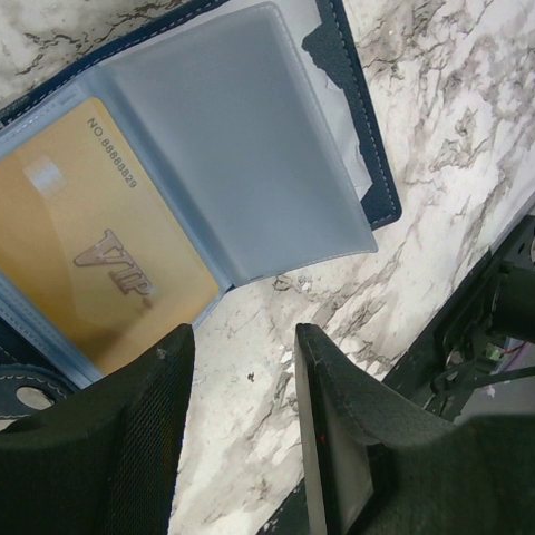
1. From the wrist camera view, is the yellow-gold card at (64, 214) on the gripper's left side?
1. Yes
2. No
1. Yes
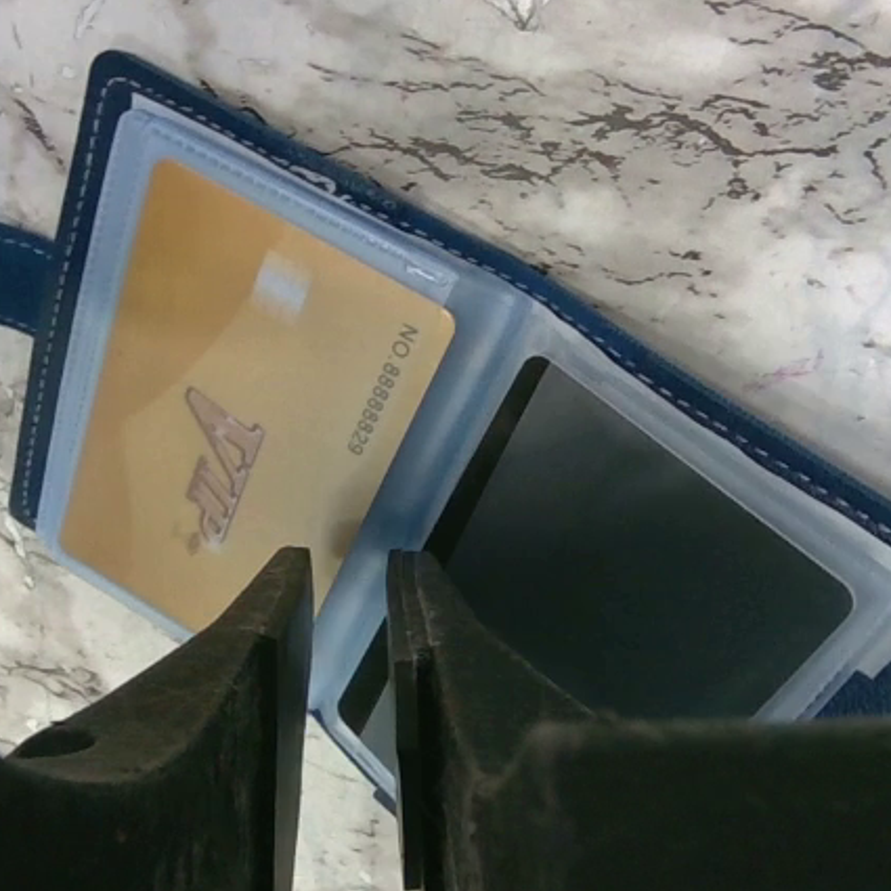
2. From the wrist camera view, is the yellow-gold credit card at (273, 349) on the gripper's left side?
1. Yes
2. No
1. Yes
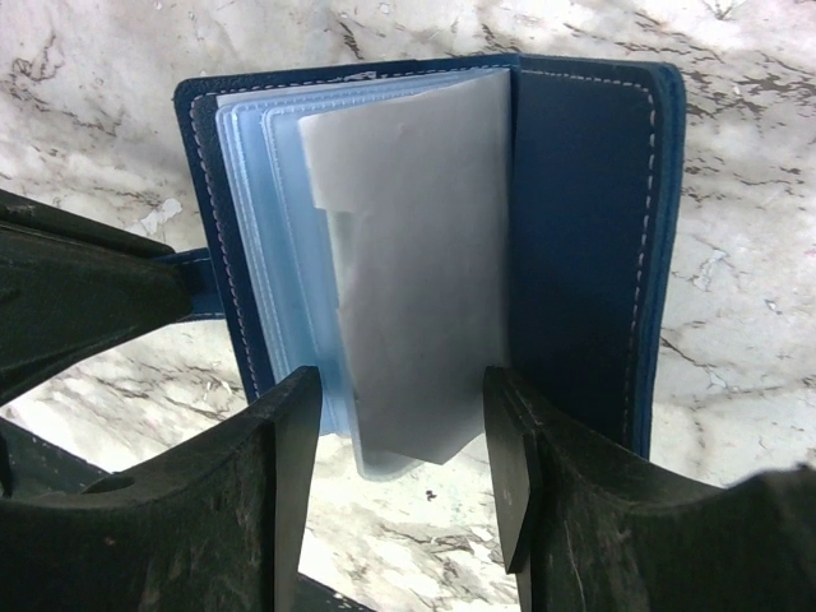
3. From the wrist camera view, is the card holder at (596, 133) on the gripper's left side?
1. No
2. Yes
1. No
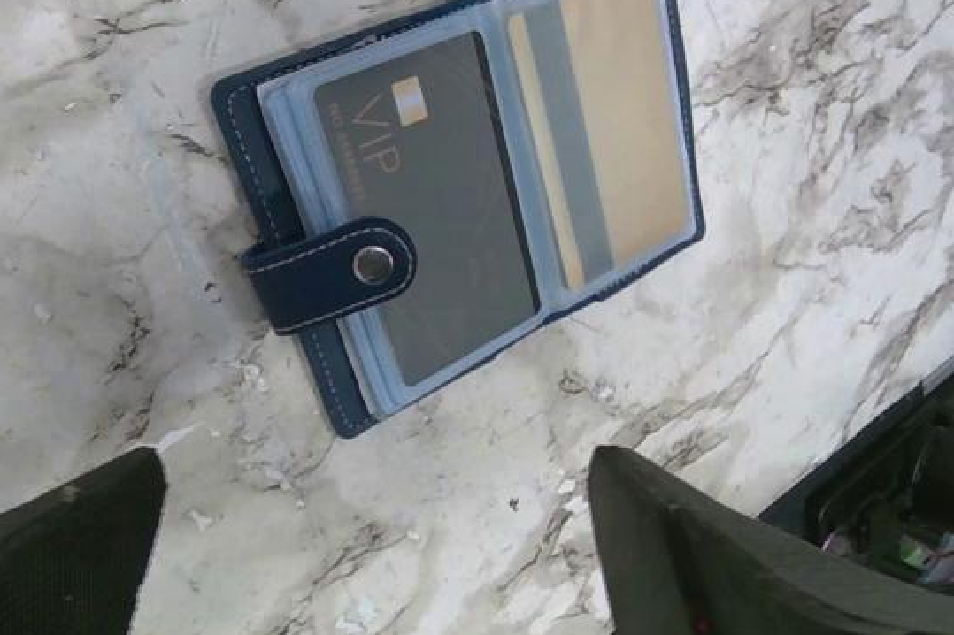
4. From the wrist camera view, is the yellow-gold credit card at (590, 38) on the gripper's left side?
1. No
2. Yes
1. No
